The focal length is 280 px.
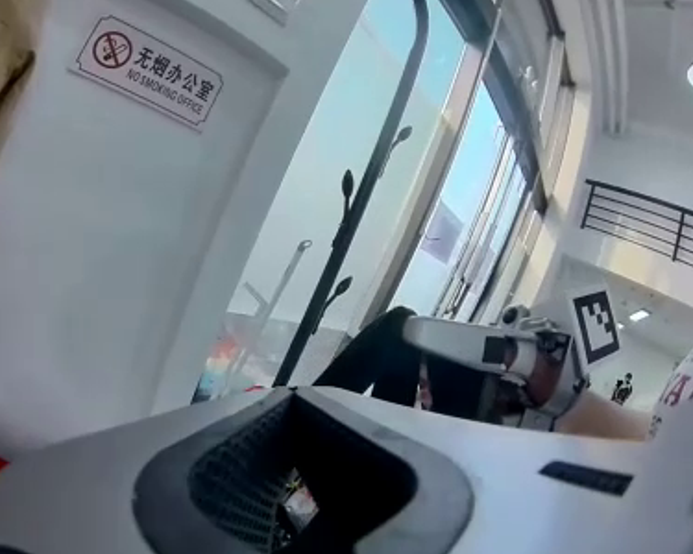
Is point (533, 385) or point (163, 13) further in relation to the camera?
point (163, 13)

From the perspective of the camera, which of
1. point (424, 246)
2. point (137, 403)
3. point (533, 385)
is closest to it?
point (533, 385)

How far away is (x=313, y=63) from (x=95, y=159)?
1.505 ft

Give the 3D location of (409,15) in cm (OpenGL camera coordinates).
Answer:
(35.8, 121.9, -101.9)

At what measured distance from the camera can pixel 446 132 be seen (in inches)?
55.30

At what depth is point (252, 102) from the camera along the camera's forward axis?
462 millimetres

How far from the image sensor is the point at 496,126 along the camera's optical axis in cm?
182.9

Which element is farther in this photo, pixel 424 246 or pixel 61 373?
pixel 424 246

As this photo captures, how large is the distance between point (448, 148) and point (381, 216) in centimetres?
54.8

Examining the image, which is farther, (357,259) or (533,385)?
(357,259)

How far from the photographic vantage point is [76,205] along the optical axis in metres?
0.322

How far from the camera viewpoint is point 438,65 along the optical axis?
1.264 metres

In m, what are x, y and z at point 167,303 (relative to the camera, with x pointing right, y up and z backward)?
(-0.360, -0.061, -0.494)

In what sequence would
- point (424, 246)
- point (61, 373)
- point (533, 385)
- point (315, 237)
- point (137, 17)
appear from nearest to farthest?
point (533, 385) → point (137, 17) → point (61, 373) → point (315, 237) → point (424, 246)

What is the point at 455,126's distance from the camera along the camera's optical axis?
138.5cm

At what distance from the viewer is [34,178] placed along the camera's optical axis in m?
0.256

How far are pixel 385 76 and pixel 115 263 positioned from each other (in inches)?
48.36

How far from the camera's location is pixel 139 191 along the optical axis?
38.8 centimetres

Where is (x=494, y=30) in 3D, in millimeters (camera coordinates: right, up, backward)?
(960, 1423, -1260)

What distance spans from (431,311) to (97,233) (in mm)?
2042

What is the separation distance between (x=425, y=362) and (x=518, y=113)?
2.444 meters

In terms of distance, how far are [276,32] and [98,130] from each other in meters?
0.369

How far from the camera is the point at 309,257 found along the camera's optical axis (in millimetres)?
1127
